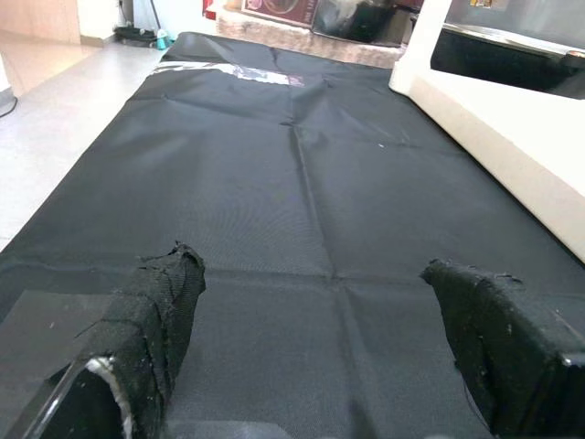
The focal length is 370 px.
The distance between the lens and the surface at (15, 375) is 12.6 centimetres.
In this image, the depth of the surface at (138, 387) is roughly 6.5 centimetres.
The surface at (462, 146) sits 41.0 centimetres from the camera.
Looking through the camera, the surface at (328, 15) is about 94.6 centimetres away.
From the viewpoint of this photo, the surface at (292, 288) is 18.0 centimetres away.
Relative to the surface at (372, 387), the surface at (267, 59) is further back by 42.2 centimetres.
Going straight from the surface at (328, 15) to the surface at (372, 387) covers 99.7 centimetres.
